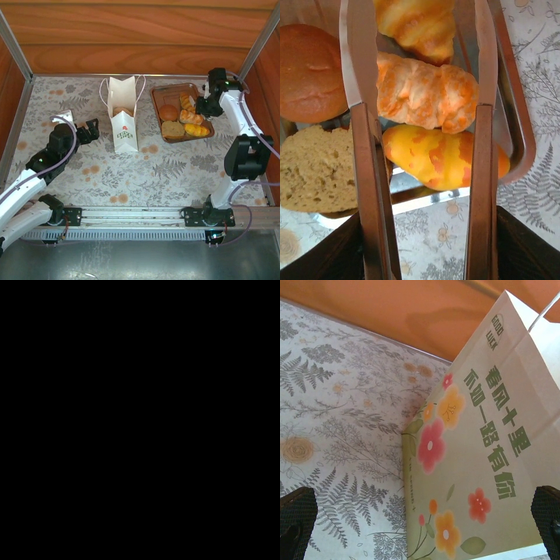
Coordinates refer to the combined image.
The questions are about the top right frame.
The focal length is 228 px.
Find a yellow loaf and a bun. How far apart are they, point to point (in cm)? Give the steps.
Yellow loaf: pixel (442, 157), depth ≈ 20.5 cm
Bun: pixel (299, 70), depth ≈ 19.2 cm
Offset across the image ≈ 14.4 cm
Depth offset = 20.5 - 19.2 = 1.3 cm
Straight-line distance = √(offset across the image² + depth offset²) = √(14.4² + 1.3²) = 14.5 cm
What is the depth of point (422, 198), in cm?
24.3
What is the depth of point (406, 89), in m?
0.20
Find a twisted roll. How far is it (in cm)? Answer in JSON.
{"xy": [426, 93], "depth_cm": 19.1}
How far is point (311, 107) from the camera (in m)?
0.20
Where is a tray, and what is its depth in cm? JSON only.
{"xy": [521, 146], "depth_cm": 23.2}
